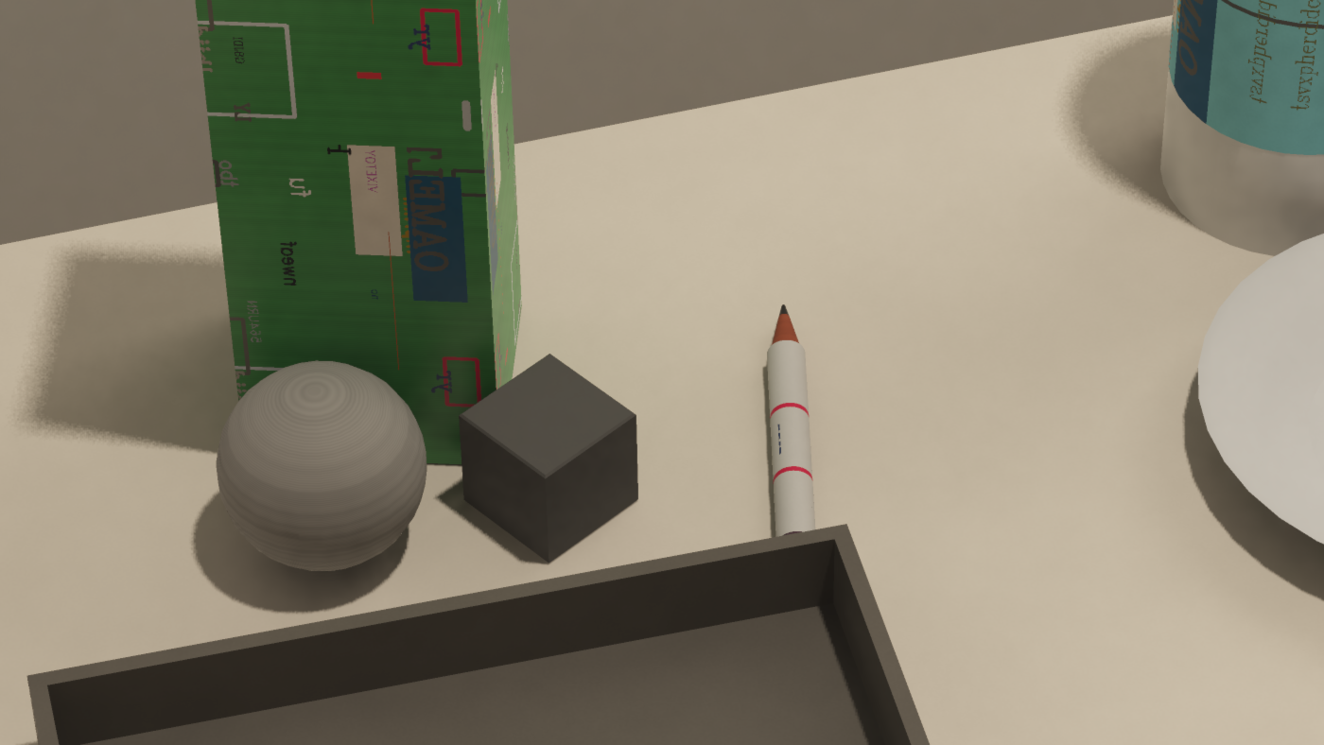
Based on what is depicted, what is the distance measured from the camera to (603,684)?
1.231m

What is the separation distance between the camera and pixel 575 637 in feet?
4.055

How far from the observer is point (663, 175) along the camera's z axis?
4.527 feet

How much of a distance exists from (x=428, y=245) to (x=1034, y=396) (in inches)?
7.38

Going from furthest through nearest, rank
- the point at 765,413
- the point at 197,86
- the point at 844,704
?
the point at 197,86, the point at 765,413, the point at 844,704

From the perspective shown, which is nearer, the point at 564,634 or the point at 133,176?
the point at 564,634

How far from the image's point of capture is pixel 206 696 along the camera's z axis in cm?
121.7

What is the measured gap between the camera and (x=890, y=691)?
119.6cm

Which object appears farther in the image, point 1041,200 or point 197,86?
point 197,86

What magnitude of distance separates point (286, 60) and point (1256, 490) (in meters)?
0.287

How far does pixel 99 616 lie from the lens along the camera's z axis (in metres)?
1.255

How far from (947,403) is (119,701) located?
0.255 m

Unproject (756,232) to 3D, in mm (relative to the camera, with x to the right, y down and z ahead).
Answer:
(28, -41, 1361)

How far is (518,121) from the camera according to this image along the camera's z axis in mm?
1713

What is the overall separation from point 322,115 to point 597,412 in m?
0.118

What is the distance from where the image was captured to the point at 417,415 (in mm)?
1281

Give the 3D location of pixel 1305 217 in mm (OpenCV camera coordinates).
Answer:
(186, -45, 1339)

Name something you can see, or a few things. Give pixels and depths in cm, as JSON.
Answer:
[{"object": "ball", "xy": [322, 466], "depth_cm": 122.7}]
